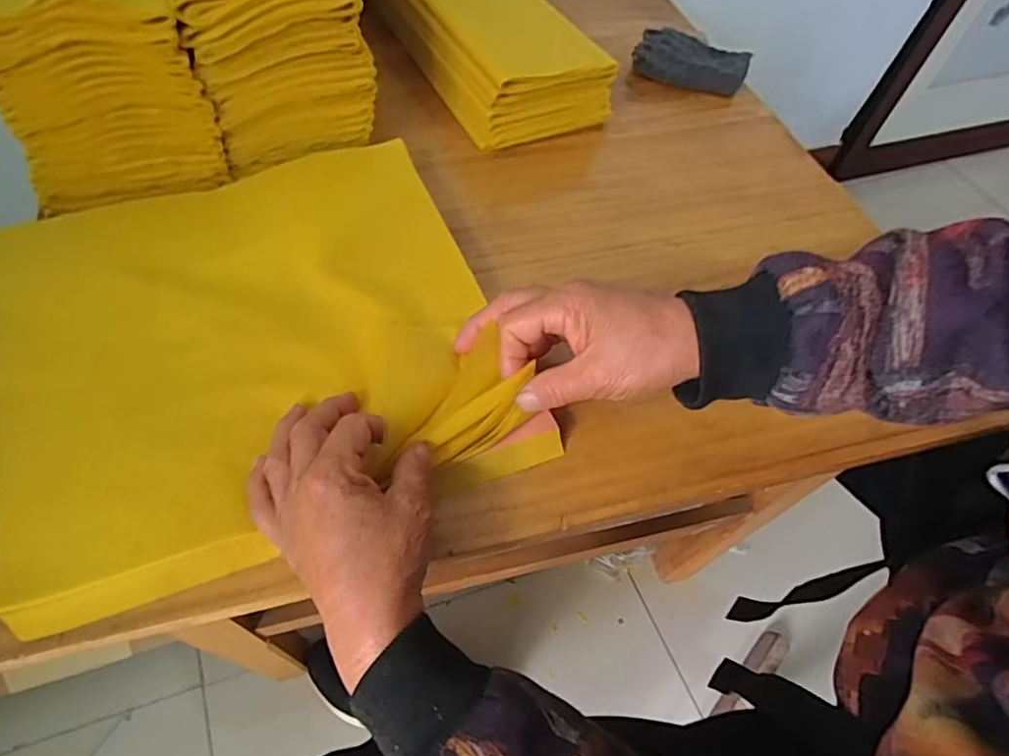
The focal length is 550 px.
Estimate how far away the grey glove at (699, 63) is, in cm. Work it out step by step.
Edges: (634, 48), (745, 82)
Physical size ~ 11.7 cm
Size in pixels = sqrt((745 - 634)**2 + (82 - 48)**2) = 116 px
Depth = focal length * physical size / size in pixels = 550 * 11.7 / 116 = 55.5 cm
